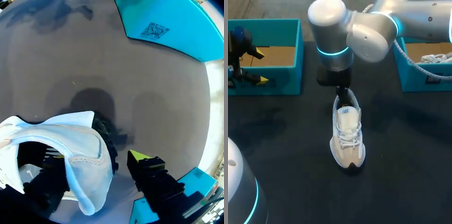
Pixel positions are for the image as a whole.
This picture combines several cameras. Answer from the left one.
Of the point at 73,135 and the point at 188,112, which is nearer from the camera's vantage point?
the point at 73,135

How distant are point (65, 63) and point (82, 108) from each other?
8.1 centimetres

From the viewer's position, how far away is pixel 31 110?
5.03 inches

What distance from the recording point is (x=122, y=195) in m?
0.18

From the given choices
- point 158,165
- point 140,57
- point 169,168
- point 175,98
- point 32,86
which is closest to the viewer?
point 158,165

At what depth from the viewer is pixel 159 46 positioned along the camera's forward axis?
16.2 centimetres

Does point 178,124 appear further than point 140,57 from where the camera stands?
Yes

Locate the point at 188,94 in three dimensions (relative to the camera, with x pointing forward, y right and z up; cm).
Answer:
(18.9, 19.2, 4.4)

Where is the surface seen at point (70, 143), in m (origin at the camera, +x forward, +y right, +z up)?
(0.067, -0.032, -0.024)

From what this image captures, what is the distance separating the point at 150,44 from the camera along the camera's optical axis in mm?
157

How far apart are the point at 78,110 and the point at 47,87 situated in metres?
0.07

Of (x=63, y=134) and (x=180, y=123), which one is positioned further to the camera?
(x=180, y=123)

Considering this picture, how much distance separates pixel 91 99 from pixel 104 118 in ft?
0.12

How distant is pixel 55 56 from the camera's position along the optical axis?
0.417ft

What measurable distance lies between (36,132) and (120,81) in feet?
0.44

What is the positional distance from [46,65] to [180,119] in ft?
0.96

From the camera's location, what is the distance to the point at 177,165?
0.21 meters

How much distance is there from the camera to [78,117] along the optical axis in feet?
0.42

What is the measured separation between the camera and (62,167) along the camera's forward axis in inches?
2.59

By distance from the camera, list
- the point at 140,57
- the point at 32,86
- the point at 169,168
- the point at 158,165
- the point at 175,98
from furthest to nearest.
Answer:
the point at 169,168
the point at 175,98
the point at 140,57
the point at 32,86
the point at 158,165

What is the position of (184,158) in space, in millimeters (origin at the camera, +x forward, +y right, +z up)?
(214, 222, -137)

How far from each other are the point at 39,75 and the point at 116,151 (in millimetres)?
191

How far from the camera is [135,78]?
158 millimetres
